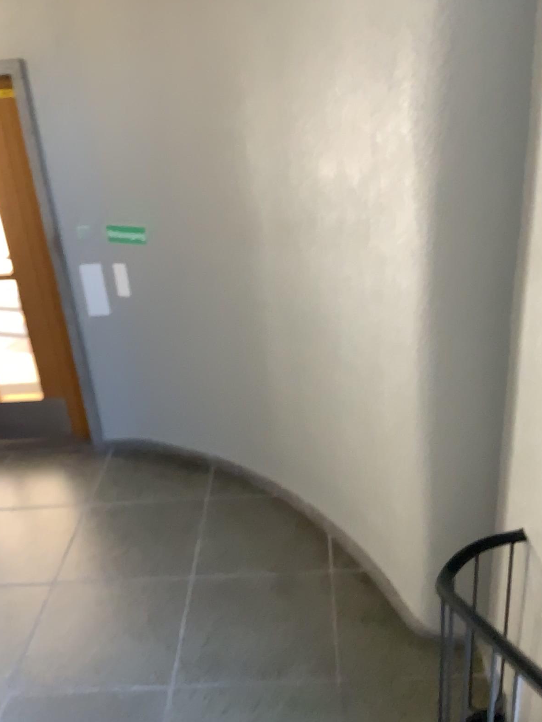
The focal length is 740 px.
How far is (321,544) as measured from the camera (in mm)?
3955

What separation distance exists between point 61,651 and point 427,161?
106 inches

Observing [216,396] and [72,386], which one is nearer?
[216,396]

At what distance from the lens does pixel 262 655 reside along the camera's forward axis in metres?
3.31

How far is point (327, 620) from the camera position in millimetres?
3460

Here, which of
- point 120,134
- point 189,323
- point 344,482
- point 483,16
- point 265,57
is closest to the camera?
point 483,16

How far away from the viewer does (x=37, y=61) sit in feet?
13.3

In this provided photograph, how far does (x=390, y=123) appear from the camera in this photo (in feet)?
8.72

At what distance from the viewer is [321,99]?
10.0 ft

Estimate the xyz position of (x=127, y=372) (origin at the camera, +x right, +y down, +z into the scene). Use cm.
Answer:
(-94, 7, 486)

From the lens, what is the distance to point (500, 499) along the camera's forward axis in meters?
2.93

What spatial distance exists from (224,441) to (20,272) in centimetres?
169

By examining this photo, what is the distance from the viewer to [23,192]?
4511 millimetres

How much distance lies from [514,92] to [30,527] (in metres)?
3.42

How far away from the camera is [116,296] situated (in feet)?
15.1

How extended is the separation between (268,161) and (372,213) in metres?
0.79

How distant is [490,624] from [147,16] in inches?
127

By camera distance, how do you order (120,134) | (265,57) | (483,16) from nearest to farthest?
(483,16) → (265,57) → (120,134)

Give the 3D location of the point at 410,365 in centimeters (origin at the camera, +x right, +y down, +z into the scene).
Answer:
(56, 2, 294)

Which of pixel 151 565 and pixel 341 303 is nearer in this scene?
pixel 341 303

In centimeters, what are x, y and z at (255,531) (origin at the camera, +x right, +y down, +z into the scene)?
(-9, 95, 411)

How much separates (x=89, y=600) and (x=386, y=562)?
150 cm

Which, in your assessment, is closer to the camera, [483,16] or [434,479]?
[483,16]
